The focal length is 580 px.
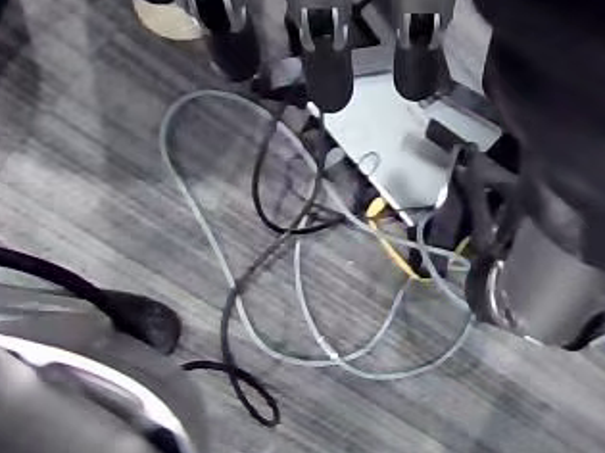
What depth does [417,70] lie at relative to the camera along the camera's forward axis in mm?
182

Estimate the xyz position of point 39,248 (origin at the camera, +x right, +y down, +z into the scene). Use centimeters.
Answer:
(-26.8, 2.2, 65.2)

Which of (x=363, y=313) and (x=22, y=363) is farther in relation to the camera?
(x=363, y=313)

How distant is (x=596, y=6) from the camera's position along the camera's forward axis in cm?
7.6

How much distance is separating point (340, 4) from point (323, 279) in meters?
0.562

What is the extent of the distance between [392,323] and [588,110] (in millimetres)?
647

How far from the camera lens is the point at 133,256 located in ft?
2.179

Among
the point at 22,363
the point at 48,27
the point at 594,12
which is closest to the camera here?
the point at 594,12

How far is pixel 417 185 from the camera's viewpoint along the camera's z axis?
0.707 m

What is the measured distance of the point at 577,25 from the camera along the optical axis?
81mm

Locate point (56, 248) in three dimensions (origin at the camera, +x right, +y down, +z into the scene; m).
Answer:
(-0.251, 0.022, 0.652)

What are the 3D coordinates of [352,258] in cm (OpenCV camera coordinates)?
(6.3, 4.1, 71.4)

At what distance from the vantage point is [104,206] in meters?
0.662

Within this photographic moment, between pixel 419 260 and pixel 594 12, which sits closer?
pixel 594 12

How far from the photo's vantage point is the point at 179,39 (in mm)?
689

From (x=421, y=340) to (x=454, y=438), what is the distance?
0.134 metres

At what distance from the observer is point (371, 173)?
70.0 cm

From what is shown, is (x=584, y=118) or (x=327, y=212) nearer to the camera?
(x=584, y=118)

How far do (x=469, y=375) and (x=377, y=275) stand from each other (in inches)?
7.22

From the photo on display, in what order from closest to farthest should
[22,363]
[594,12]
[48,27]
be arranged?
[594,12] → [22,363] → [48,27]

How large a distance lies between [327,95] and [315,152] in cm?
50.7

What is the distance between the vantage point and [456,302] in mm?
736

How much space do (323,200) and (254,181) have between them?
8.6 centimetres
